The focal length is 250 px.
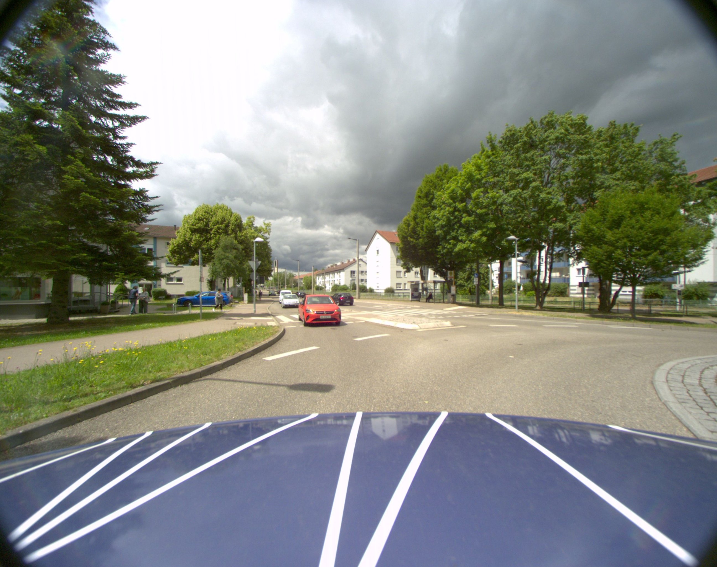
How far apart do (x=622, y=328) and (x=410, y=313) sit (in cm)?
1100

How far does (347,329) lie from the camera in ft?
36.7

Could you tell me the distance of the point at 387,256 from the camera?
187 feet

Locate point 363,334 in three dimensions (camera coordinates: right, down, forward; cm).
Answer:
(14, 178, 940)

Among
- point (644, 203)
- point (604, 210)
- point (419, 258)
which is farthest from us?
point (419, 258)

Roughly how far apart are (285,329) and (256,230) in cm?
4741

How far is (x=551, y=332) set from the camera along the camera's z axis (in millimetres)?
10444

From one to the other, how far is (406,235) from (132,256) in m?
21.7

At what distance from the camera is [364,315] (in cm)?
1614

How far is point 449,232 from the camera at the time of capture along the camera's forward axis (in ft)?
69.7

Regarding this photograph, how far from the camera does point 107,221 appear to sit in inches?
469

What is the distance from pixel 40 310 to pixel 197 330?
37.9ft

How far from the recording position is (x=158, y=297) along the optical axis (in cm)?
3320

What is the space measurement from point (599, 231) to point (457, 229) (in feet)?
29.5

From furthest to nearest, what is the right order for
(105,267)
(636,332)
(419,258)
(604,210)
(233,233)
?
(233,233) > (419,258) > (604,210) > (636,332) > (105,267)

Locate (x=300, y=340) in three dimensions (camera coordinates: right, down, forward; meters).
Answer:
(-2.03, 1.85, 8.56)

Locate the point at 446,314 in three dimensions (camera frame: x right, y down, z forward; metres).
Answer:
(6.12, 1.98, 17.85)

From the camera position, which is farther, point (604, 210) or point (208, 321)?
point (604, 210)

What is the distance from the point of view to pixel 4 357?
588 cm

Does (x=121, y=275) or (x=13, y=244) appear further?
(x=121, y=275)

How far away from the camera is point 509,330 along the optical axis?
1078cm

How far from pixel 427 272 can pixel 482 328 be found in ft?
165

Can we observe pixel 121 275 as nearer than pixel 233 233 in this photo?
Yes
